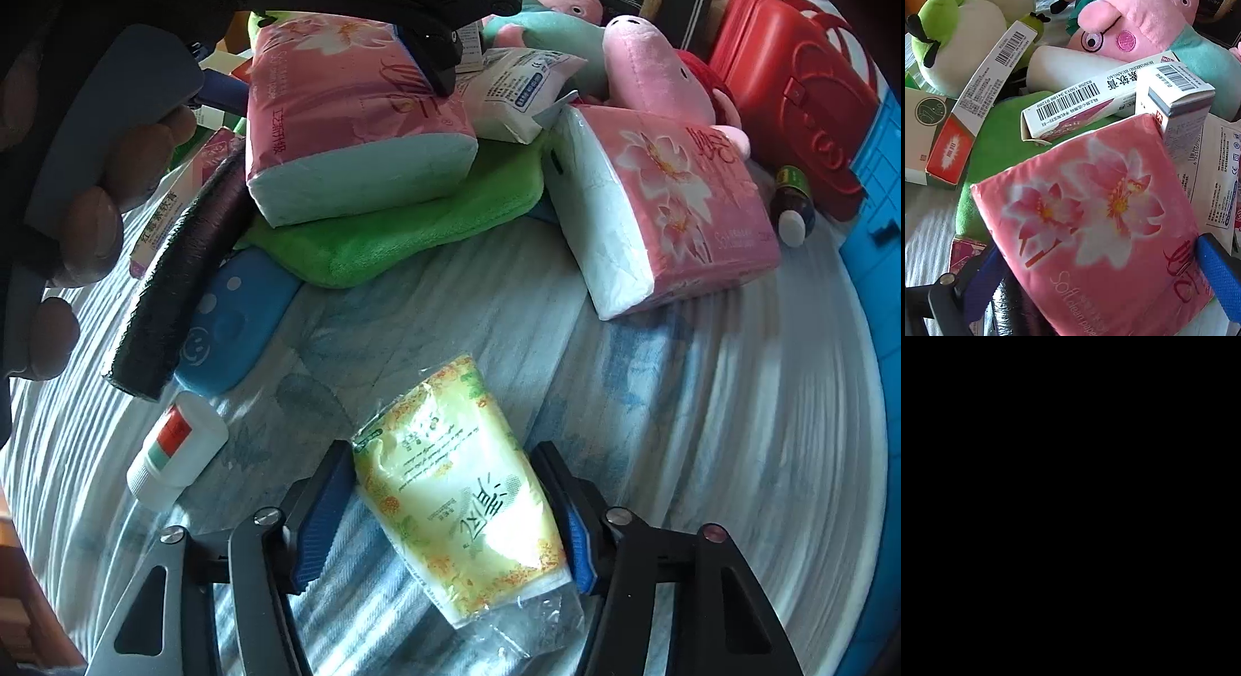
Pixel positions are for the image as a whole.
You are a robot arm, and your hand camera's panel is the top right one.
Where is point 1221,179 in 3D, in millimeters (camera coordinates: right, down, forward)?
(90, 6, 108)

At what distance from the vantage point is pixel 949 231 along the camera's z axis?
16.3 cm

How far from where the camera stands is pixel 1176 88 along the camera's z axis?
78 millimetres

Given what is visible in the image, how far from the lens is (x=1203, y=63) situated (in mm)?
140

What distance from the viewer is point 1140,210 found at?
8.6 centimetres

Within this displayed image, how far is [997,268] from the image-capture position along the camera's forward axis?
3.53 inches

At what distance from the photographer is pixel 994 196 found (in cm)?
8.2

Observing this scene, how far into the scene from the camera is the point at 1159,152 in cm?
8.9

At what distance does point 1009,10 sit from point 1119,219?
0.265 metres

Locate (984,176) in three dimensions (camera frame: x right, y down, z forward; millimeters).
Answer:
(-58, 6, 132)

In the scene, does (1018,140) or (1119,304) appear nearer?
(1119,304)

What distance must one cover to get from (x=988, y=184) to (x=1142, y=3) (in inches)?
6.78

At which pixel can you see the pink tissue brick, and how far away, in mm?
(1097, 232), 82 mm

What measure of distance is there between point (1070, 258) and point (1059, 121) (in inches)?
2.73

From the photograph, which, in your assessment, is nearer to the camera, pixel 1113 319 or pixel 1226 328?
pixel 1113 319

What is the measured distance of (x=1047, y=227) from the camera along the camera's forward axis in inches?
3.15

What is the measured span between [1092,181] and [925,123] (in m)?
0.155

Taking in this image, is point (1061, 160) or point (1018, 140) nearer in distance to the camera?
point (1061, 160)
